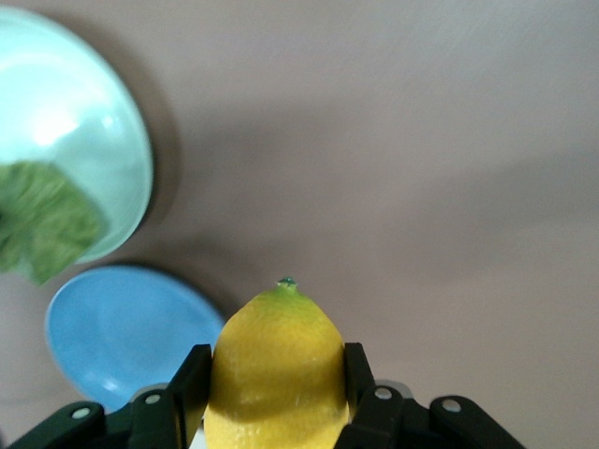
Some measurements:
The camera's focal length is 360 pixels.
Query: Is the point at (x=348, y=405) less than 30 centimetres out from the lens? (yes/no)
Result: Yes.
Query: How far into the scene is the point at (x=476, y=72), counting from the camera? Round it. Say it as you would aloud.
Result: Twenty-five centimetres.
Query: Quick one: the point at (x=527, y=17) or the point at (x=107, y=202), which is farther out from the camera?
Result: The point at (x=107, y=202).
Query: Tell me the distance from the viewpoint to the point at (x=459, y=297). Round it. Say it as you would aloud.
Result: Thirty-two centimetres.
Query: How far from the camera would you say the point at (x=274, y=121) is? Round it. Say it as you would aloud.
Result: Twenty-eight centimetres.
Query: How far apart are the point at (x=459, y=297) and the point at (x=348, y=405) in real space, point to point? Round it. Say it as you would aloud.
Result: Twenty-two centimetres.
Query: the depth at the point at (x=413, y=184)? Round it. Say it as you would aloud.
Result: Twenty-eight centimetres.
